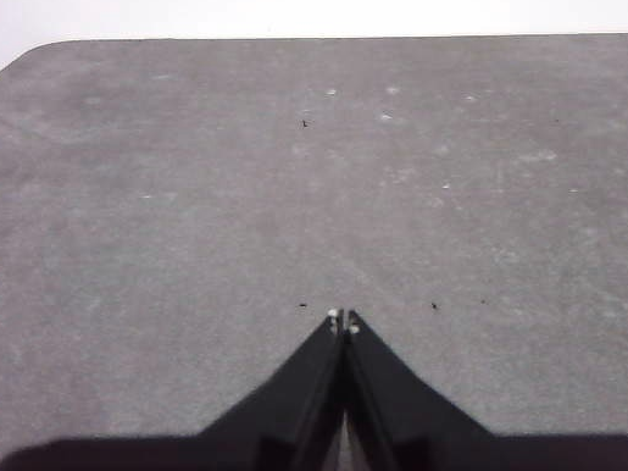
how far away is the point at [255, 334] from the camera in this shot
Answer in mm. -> 297 millimeters
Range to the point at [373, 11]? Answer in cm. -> 70.2 centimeters
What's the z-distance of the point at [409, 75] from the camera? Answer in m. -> 0.618 meters
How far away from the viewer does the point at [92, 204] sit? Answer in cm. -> 40.7 centimeters
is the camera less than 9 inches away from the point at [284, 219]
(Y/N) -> N
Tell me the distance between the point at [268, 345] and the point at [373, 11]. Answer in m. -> 0.546 meters
